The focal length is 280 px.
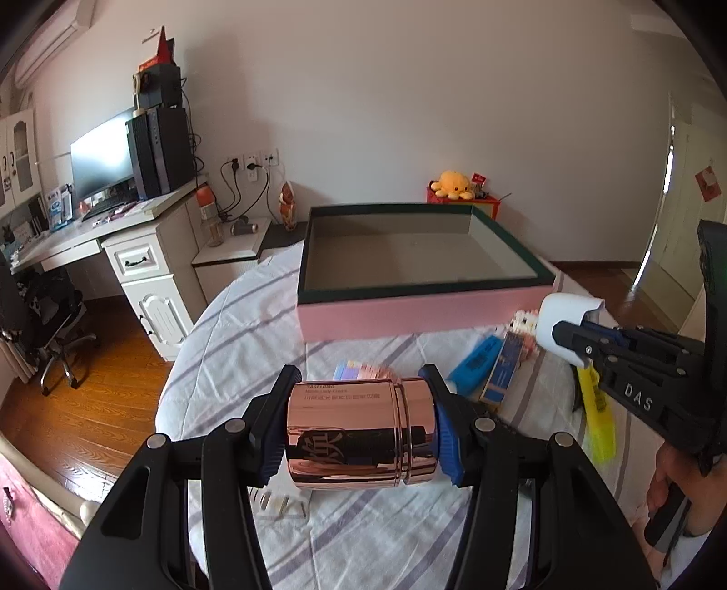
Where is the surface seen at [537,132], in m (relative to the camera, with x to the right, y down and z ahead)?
(1.060, -0.975, 1.169)

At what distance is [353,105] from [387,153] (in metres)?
0.29

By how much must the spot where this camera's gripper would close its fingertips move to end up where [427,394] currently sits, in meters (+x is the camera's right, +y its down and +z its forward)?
(0.024, -0.002, -0.040)

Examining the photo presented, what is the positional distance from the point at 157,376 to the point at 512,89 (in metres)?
2.37

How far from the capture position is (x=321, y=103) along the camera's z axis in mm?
1050

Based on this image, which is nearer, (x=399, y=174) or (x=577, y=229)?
(x=399, y=174)

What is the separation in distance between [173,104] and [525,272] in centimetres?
137.0

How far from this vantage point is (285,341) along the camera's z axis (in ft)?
0.89

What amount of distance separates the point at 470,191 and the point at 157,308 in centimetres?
149.3

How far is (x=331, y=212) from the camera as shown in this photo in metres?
0.43

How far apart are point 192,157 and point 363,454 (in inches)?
55.96

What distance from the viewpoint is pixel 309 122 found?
109.8 centimetres

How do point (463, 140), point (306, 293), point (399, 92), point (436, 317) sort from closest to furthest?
1. point (306, 293)
2. point (436, 317)
3. point (399, 92)
4. point (463, 140)

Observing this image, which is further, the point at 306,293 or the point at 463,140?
the point at 463,140

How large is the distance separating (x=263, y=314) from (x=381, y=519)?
24.1 cm

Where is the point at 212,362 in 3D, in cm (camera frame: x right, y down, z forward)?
(-14.2, 6.3, 24.4)

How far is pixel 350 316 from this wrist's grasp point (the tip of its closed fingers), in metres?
0.13

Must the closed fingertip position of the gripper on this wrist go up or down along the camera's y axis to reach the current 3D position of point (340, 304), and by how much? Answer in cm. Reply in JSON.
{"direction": "up", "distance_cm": 3.0}

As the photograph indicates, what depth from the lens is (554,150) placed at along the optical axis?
123.2cm

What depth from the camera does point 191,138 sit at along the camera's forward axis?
103.1cm

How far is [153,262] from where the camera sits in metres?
0.82

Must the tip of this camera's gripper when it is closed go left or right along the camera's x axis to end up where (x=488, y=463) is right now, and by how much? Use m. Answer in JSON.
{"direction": "right", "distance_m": 0.034}

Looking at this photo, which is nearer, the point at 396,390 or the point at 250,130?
the point at 396,390

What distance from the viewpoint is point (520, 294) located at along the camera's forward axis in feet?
0.87

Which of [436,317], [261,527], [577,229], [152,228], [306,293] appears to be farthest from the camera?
[577,229]

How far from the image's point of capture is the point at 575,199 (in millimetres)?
1430

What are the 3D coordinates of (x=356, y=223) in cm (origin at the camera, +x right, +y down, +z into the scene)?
(-0.1, -12.2, 44.7)
